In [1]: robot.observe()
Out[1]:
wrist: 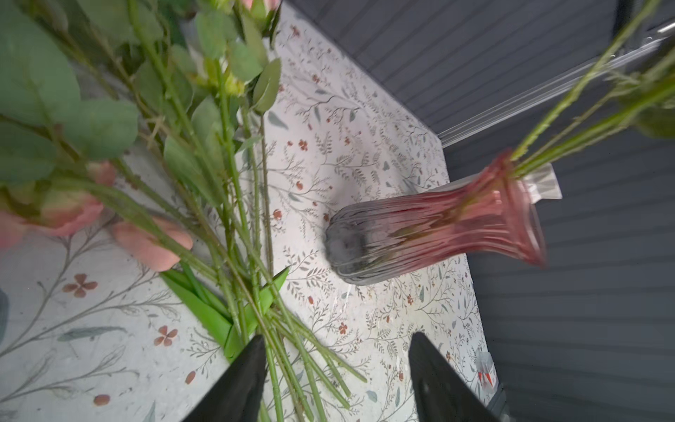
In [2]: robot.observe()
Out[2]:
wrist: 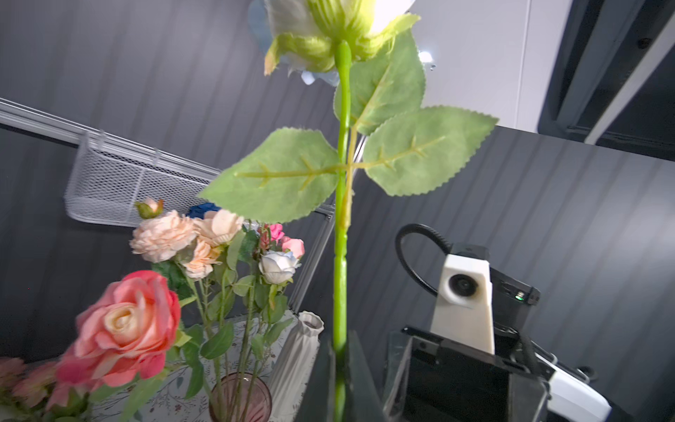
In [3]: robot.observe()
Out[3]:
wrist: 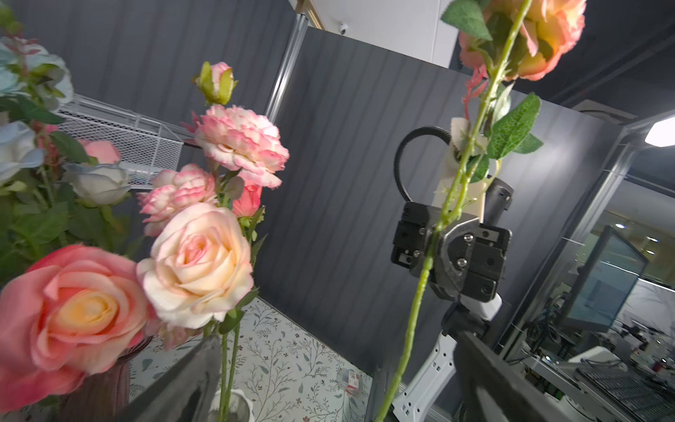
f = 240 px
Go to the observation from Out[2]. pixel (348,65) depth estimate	3.7 inches
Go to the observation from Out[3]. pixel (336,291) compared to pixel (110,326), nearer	pixel (110,326)
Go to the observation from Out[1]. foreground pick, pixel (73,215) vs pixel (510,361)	pixel (73,215)
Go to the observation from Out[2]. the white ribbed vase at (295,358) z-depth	22.6 inches
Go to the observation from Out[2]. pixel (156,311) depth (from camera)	7.3 inches
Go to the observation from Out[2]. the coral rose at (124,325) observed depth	7.0 inches
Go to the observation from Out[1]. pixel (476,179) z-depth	8.4 inches
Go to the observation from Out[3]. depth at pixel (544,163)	26.0 inches
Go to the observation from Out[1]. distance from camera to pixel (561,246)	24.2 inches
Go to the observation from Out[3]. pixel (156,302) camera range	5.8 inches
